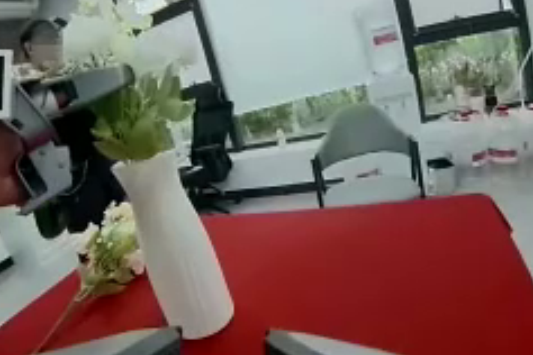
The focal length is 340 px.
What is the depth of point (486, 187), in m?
1.958
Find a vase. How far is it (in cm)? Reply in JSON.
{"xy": [181, 264], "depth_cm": 38.6}
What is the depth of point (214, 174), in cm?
277.0
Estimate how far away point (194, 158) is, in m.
2.931
